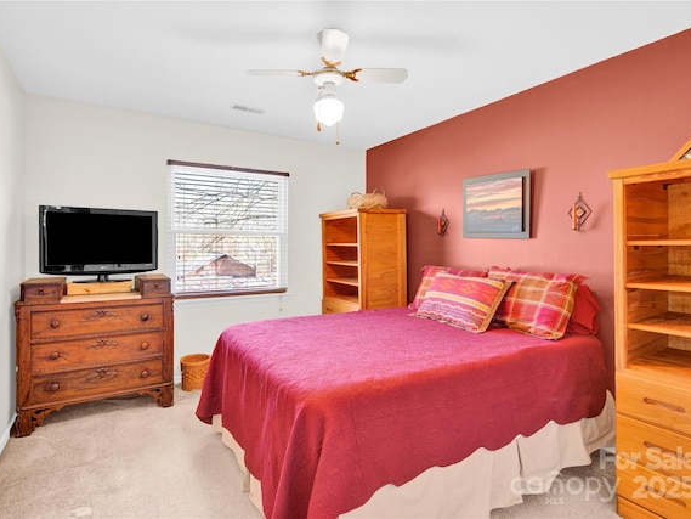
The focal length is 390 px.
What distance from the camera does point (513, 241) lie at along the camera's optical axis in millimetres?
3180

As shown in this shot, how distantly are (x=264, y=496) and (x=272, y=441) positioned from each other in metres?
0.25

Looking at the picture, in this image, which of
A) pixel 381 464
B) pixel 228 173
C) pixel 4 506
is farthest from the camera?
pixel 228 173

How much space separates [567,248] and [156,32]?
2.96 metres

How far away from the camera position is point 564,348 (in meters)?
2.25

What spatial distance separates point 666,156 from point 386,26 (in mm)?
1778

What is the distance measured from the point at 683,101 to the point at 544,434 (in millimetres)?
2007

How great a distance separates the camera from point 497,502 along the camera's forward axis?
190cm

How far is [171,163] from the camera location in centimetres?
369

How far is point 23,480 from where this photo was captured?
6.99 ft

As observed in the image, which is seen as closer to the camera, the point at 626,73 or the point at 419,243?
the point at 626,73

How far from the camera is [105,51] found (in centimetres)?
242

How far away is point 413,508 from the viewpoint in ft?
5.34

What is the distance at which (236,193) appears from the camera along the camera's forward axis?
13.4ft

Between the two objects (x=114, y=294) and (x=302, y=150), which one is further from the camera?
(x=302, y=150)

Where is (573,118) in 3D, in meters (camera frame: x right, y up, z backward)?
(1.58, 0.98, -2.77)

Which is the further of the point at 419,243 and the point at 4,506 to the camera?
the point at 419,243

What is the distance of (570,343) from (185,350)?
10.6 feet

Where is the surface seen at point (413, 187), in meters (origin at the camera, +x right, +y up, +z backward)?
(0.71, 0.75, -4.17)

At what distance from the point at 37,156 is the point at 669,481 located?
14.9 feet

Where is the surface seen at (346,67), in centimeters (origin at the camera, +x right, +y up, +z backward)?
(0, 128, -263)

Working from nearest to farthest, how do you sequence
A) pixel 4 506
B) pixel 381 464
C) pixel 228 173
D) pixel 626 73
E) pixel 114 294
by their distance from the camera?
pixel 381 464
pixel 4 506
pixel 626 73
pixel 114 294
pixel 228 173

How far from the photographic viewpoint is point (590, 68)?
2.66 m
